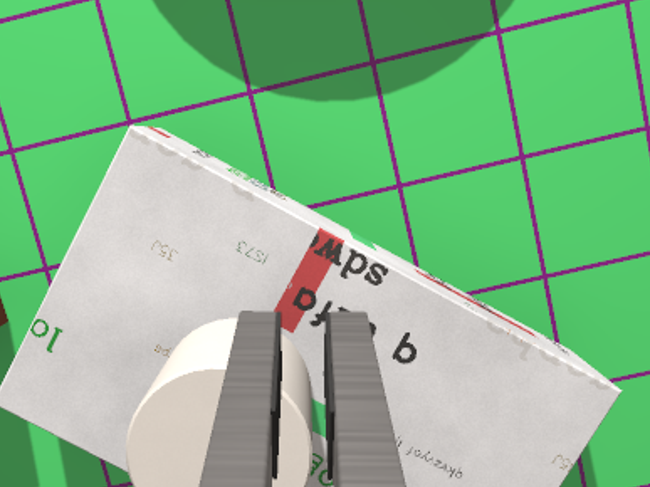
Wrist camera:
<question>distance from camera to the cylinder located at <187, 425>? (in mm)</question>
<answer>188 mm</answer>
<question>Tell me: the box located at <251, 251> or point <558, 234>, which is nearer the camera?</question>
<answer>the box located at <251, 251></answer>
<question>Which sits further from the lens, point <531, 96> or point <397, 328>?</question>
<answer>point <531, 96></answer>
